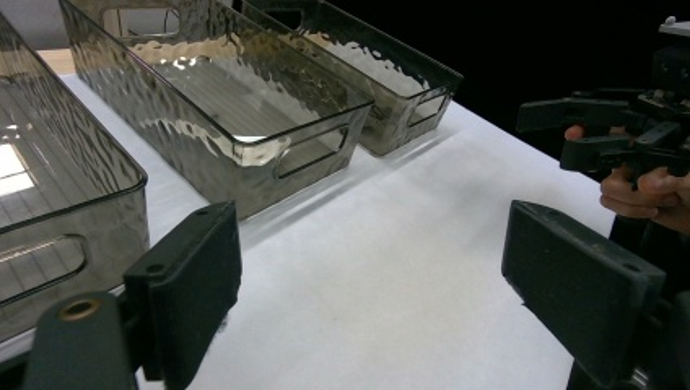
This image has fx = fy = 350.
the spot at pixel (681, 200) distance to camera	0.290 m
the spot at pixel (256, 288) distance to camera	0.237 m
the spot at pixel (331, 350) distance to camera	0.220 m
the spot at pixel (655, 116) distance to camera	0.272 m
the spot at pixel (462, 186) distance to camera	0.404 m
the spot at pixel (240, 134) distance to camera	0.354 m
